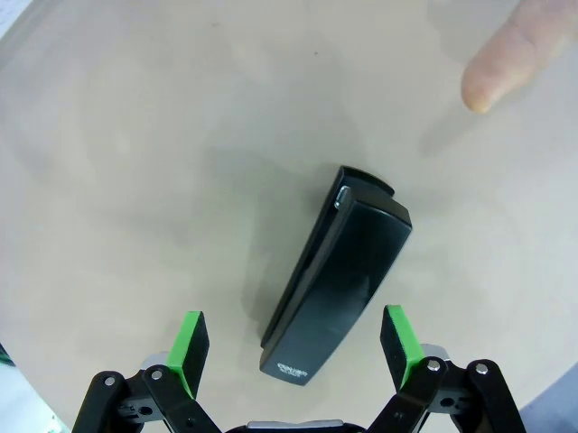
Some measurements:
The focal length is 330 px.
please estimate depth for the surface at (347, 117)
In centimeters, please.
Approximately 16.9 cm.
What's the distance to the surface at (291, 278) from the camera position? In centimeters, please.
18.7 cm from the camera.
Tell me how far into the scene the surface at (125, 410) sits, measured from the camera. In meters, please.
The depth is 0.088 m.
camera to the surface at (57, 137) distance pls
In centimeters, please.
Roughly 17.6 cm.
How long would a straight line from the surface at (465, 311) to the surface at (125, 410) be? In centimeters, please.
I'd say 19.9 cm.
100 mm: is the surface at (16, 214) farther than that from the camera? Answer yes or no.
Yes
